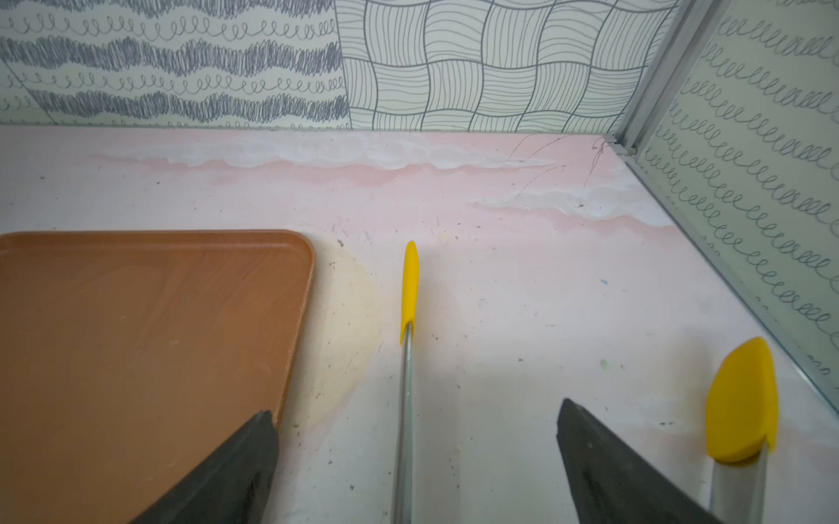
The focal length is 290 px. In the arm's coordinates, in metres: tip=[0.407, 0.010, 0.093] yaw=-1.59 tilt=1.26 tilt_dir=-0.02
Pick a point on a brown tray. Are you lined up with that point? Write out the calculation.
Brown tray: pixel (150, 326)
Spot straight below the gripper: (413, 478)
Error right in the image: about -0.174 m
Error up in the image: about 0.073 m
Image right, in the arm's axes = (cos(yaw), sin(yaw)) = (cos(-1.59), sin(-1.59)) = (-0.019, -1.000)
Image up, in the arm's axes = (-sin(yaw), cos(yaw)) = (1.000, -0.019)
Move = error right * image right + error up * image up = -0.174 * (-0.019, -1.000) + 0.073 * (1.000, -0.019) = (0.076, 0.173) m
Goal = tip + move = (0.407, 0.010) + (0.076, 0.173) = (0.483, 0.183) m
Length of the move = sqrt(0.076^2 + 0.173^2) = 0.189 m
Lined up (within 0.02 m)? 0.189 >= 0.02, so no
